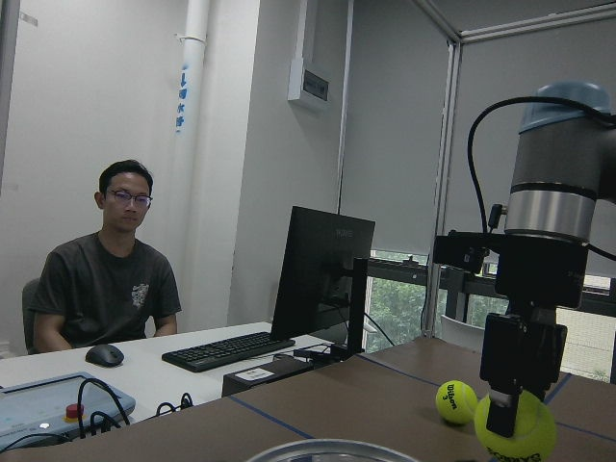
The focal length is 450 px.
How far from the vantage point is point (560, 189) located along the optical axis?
39.6 centimetres

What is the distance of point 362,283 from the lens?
1.208 m

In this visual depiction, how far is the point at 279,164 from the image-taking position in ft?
8.541

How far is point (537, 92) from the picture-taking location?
42.8 cm

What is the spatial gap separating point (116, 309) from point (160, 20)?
1736 millimetres

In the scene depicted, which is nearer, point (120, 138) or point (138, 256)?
point (138, 256)

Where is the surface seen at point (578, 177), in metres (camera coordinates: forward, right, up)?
(0.394, 0.239, 0.049)

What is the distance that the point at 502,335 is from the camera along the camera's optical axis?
14.26 inches

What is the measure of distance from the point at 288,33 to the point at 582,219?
2.498 meters

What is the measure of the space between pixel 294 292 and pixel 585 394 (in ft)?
2.220

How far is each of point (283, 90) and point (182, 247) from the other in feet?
3.516

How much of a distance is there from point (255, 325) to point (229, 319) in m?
0.710

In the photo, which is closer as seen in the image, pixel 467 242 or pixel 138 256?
pixel 467 242

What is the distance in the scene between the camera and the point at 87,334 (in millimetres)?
1503

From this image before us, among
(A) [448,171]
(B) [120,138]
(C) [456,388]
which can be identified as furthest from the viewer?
(B) [120,138]

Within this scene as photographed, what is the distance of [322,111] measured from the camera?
2902 mm

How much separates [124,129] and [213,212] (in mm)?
640

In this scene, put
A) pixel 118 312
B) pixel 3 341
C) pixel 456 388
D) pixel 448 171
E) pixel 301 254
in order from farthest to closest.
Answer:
pixel 3 341, pixel 118 312, pixel 448 171, pixel 301 254, pixel 456 388

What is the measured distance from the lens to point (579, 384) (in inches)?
40.66

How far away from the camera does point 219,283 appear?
2.397m

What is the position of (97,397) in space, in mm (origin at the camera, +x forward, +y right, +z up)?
(870, -411, -322)

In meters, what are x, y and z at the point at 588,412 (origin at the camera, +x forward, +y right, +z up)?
(0.862, 0.545, -0.349)

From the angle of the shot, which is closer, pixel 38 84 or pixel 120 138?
pixel 38 84
